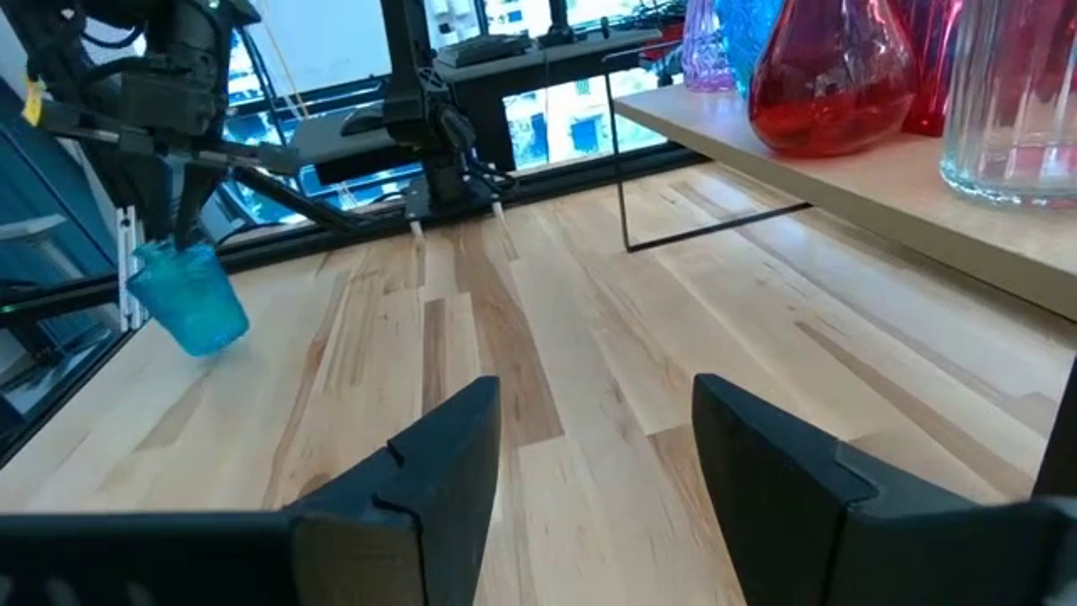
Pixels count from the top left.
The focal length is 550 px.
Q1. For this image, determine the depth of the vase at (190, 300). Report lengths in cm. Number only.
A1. 44.3

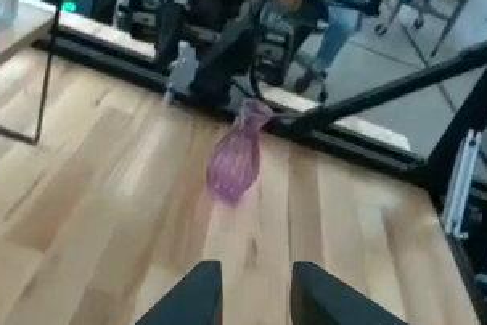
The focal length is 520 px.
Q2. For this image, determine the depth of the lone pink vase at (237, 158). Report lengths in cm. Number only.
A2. 57.5

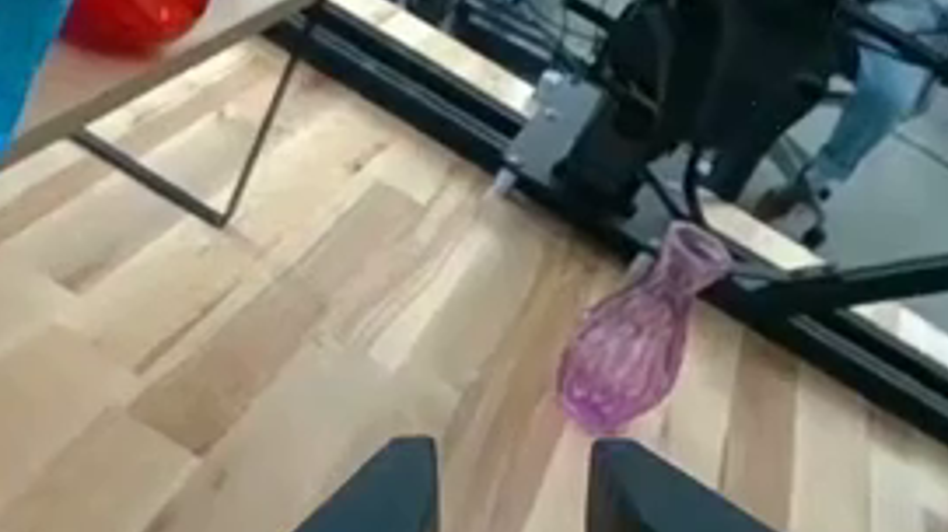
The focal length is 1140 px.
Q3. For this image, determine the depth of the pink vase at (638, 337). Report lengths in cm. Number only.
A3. 57.2

